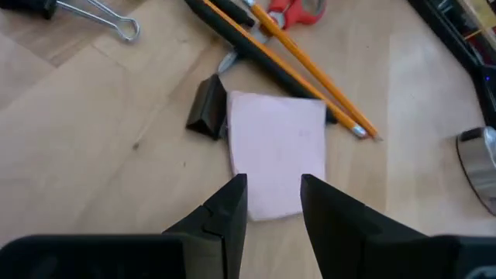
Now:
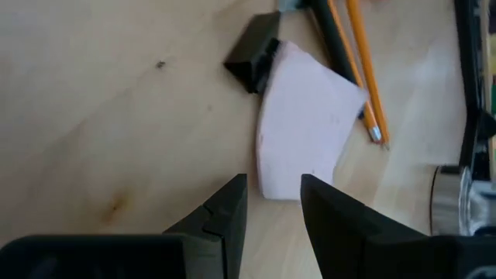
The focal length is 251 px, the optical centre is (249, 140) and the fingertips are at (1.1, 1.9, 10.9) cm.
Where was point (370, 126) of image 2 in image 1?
[350, 126]
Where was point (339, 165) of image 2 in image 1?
[330, 170]
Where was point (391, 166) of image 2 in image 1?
[393, 154]
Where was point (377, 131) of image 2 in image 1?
[359, 128]
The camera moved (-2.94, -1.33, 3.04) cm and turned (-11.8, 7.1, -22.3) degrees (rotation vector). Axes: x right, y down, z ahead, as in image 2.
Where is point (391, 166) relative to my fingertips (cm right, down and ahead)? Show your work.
In image 1: (393, 154)
Lens distortion: small
Without the rotation = (393, 154) rotated by (11.8, -7.1, 22.3) degrees = (348, 148)
Disparity in x = 348 − 391 = -43 px
Pixels from centre = 348 − 249 = 99 px
Depth = (focal length × move right − pixels from centre × move ahead) ÷ disparity = (251 × (-2.94) − 99 × 3.04) ÷ (-43) = (-737.94 − 300.96) ÷ (-43) = -1038.9 ÷ (-43) = 24.2 cm
Right of the camera ≈ 13.9 cm
Down from the camera ≈ 2.5 cm
Offset = (right, down, depth) − fingertips = (13.9, 2.5, 24.2) − (1.1, 1.9, 10.9) = (12.8, 0.6, 13.3) cm
Is that point where the fingertips would close? no
